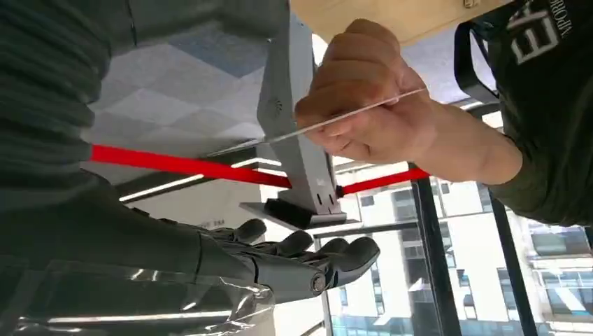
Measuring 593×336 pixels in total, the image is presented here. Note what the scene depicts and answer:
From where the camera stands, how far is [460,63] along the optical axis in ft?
2.943

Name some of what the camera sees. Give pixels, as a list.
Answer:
- card [315, 126]

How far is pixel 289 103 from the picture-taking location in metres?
1.265

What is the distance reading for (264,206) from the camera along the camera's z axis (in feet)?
3.868

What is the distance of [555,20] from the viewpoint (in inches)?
24.47
